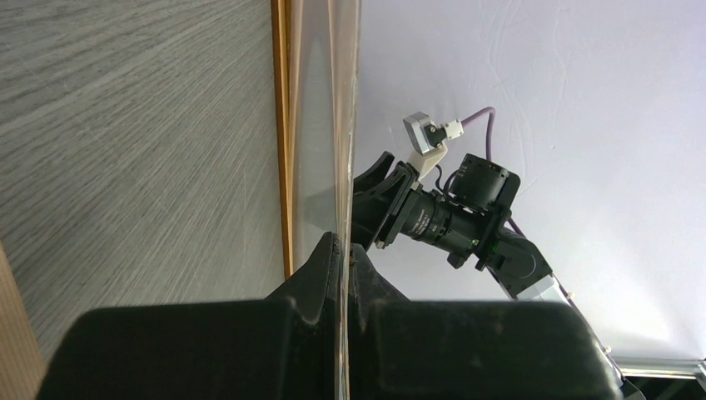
<question>How far does the spot at column 368, row 118 lie from the point of view of this shot, in inches? A rough figure will do. Tell me briefly.</question>
<answer>The distance between the lens and the spot at column 368, row 118 is 21 in.</answer>
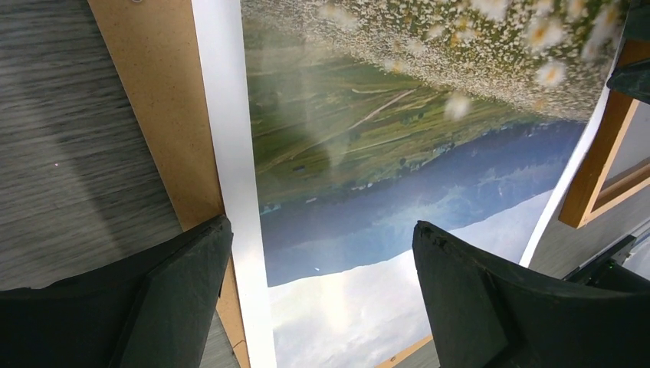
<question>How far does the spot at column 29, row 264 lie from the point of view of this shot, in inches? A rough figure will do. Tell me briefly.</question>
<answer>The distance between the lens and the spot at column 29, row 264 is 5 in.</answer>
